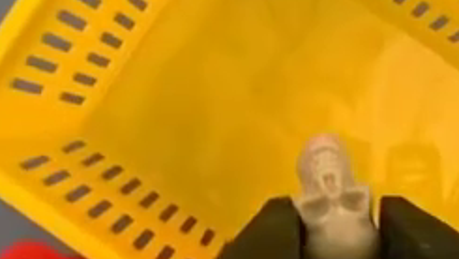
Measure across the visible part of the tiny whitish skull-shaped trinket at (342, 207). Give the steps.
Real size ~ 1.2 cm
Edges: (301, 214), (369, 204)
Size in the image = sqrt((369 - 301)**2 + (214 - 204)**2) = 69 px
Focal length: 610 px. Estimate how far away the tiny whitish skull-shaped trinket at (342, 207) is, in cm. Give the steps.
Distance = focal length * real size / size in the image = 610 * 1.2 / 69 = 10.6 cm
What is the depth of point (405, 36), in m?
0.198
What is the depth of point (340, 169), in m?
0.108
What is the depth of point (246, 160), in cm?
20.0
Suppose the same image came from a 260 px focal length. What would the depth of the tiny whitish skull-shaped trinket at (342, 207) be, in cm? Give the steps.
Distance = focal length * real size / size in the image = 260 * 1.2 / 69 = 4.5 cm
